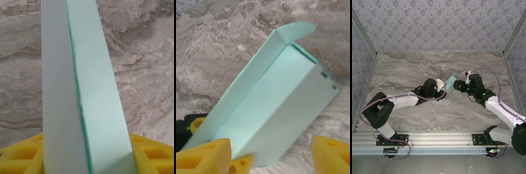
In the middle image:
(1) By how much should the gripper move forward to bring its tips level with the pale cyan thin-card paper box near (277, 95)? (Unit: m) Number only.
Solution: 0.067
